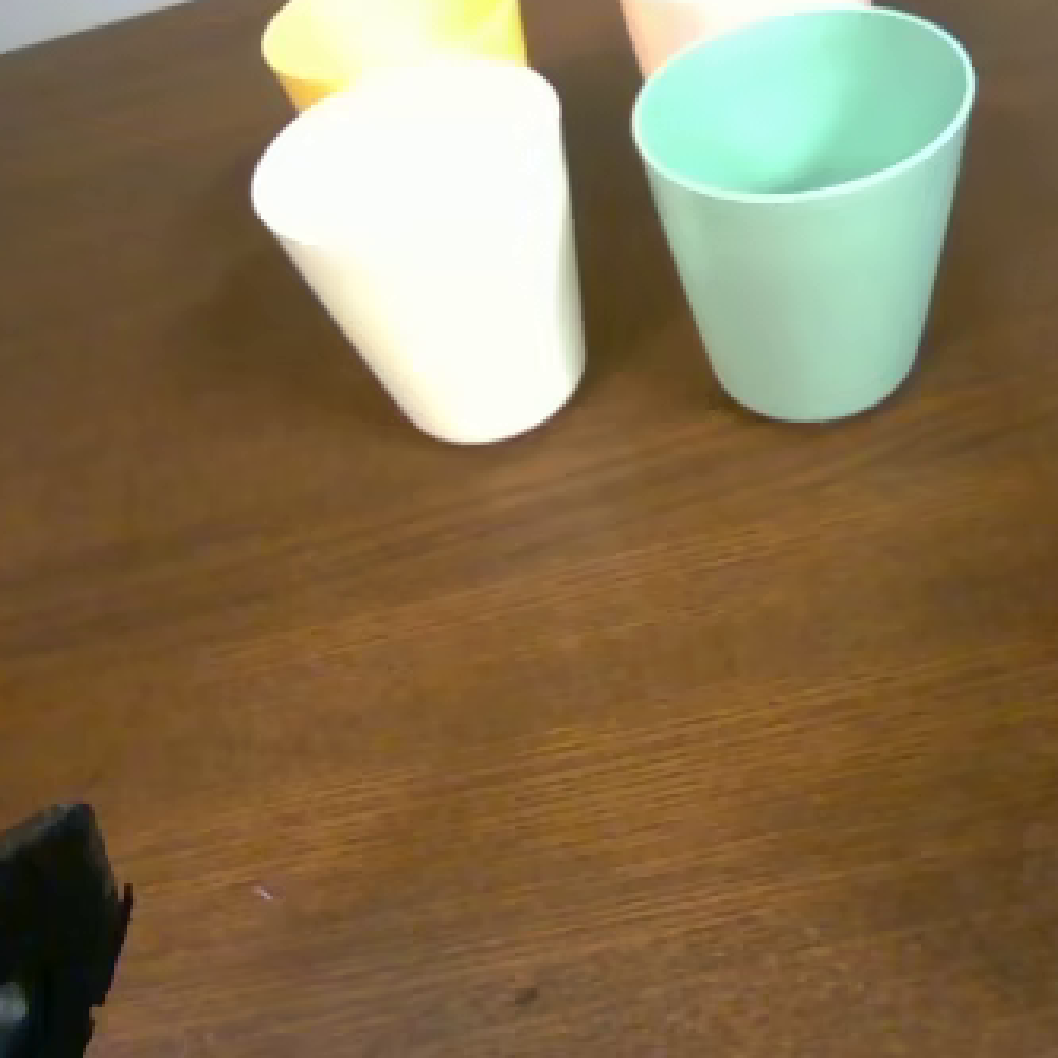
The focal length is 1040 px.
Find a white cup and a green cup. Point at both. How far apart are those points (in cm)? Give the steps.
White cup: pixel (408, 189), depth ≈ 28.2 cm
Green cup: pixel (802, 119), depth ≈ 27.2 cm
Difference in the image plane ≈ 10.7 cm
Depth difference = 28.2 - 27.2 = 1.0 cm
Straight-line distance = √(difference in the image plane² + depth difference²) = √(10.7² + 1.0²) = 10.7 cm
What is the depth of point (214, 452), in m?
0.322
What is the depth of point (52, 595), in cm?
29.7
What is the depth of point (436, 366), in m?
0.269
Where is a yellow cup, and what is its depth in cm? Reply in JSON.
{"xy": [420, 4], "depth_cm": 32.8}
